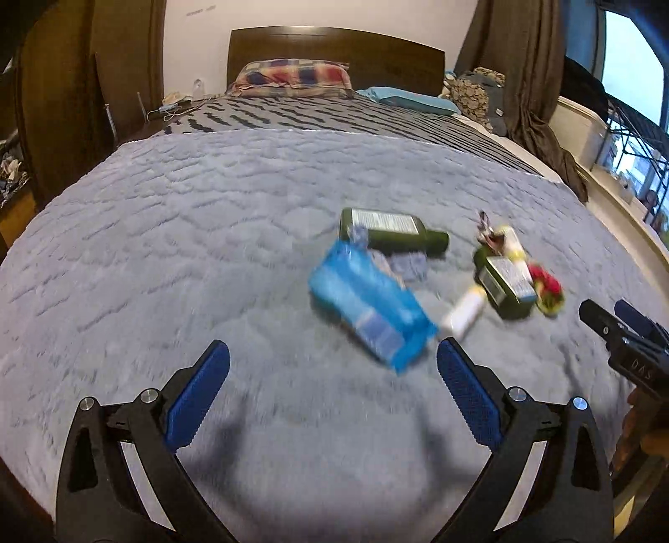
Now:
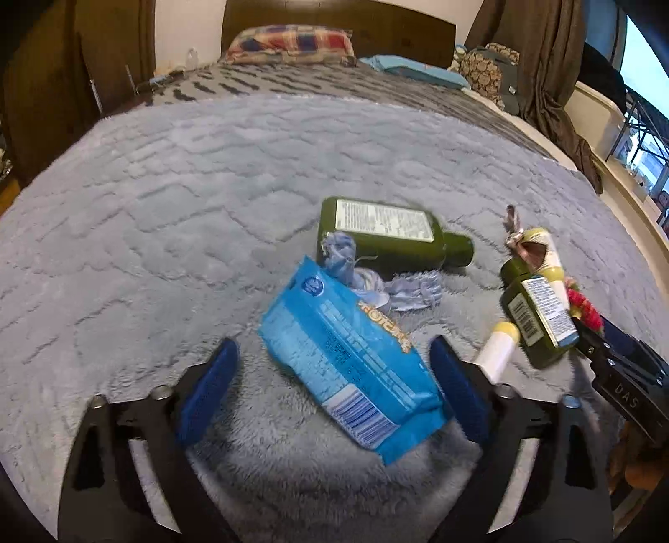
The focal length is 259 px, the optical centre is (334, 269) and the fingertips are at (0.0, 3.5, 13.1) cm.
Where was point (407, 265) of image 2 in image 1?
[401, 249]
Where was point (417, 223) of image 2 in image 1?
[407, 223]
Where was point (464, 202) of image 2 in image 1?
[445, 212]
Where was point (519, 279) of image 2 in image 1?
[484, 258]
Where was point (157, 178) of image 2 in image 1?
[203, 194]
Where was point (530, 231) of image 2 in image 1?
[497, 228]
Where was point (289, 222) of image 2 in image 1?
[316, 226]
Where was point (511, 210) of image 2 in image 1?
[482, 215]
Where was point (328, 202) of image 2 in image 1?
[345, 210]
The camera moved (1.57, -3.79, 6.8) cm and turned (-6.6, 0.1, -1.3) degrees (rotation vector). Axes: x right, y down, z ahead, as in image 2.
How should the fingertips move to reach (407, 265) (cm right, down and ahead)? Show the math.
Same point in image 1: (401, 249)
Lens distortion: small
Corrected for the turn = (401, 249) rotated by (6.6, -0.1, 1.3) degrees = (402, 220)
Shift in y = 220 - 265 = -45 px
Pixels from centre = 220 - 269 = -49 px
Depth = (focal length · move down - pixels from centre · move ahead) / shift = (259 · (-3.79) - (-49) · 6.8) / (-45) = (-981.61 - (-333.2)) / (-45) = -648.41 / (-45) = 14.4 cm
Right of the camera = (x - centre x) · depth / focal length = (407 - 334) · 14.4 / 259 = 4.1 cm
Down from the camera = (y - centre y) · depth / focal length = (265 - 269) · 14.4 / 259 = -0.2 cm
From the fingertips = (right, down, depth) - fingertips = (4.1, -0.2, 14.4) - (0.0, 3.5, 13.1) = (4.1, -3.7, 1.3) cm
Between the fingers? no
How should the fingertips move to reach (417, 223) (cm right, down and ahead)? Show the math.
Same point in image 1: (407, 223)
Lens distortion: small
Corrected for the turn = (407, 223) rotated by (6.6, -0.1, 1.3) degrees = (410, 193)
Shift in y = 193 - 223 = -30 px
Pixels from centre = 193 - 269 = -76 px
Depth = (focal length · move down - pixels from centre · move ahead) / shift = (259 · (-3.79) - (-76) · 6.8) / (-30) = (-981.61 - (-516.8)) / (-30) = -464.81 / (-30) = 15.5 cm
Right of the camera ≈ 5.2 cm
Down from the camera ≈ -2.9 cm
From the fingertips = (right, down, depth) - fingertips = (5.2, -2.9, 15.5) - (0.0, 3.5, 13.1) = (5.2, -6.4, 2.4) cm
Between the fingers? no
